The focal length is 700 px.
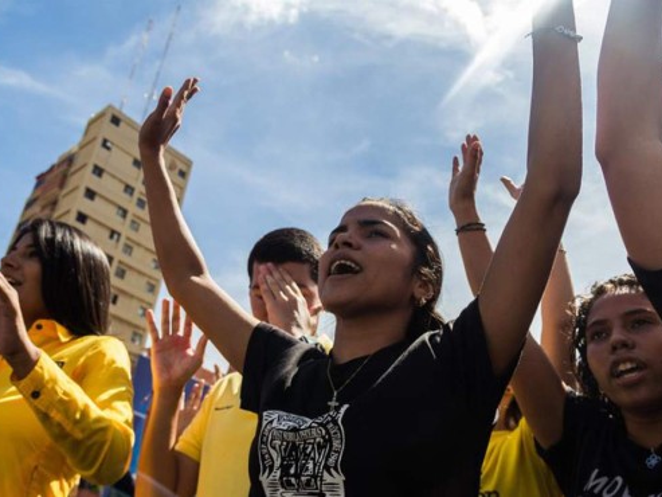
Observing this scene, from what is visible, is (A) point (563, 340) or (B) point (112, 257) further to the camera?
(B) point (112, 257)

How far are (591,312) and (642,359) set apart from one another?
0.30 m

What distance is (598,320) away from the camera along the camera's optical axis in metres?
2.51

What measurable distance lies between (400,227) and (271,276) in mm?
812

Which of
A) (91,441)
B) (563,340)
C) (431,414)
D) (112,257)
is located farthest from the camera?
(112,257)

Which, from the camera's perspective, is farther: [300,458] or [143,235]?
[143,235]

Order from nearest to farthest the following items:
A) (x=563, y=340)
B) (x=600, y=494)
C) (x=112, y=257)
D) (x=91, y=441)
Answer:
(x=600, y=494) → (x=91, y=441) → (x=563, y=340) → (x=112, y=257)

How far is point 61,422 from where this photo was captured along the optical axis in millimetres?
2385

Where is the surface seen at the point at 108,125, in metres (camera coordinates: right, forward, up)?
(-17.16, 54.22, 9.46)

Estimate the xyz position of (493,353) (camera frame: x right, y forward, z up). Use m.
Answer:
(0.40, 1.73, -0.26)

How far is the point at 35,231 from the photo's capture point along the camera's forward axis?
10.4 ft

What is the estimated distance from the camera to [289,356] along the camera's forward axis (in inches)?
86.4

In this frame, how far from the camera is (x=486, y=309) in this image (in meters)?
1.75

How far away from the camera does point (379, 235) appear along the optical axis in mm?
2392

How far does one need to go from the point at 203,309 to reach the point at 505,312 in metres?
1.16

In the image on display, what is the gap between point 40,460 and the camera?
2.54m

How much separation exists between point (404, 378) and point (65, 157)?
6080 centimetres

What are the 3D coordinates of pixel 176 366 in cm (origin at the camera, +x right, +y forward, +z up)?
(-66, 302, -51)

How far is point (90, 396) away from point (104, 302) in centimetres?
59

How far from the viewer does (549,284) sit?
3232 millimetres

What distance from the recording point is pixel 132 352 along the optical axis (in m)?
52.6

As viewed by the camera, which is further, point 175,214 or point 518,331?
point 175,214

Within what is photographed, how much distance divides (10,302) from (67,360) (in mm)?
436
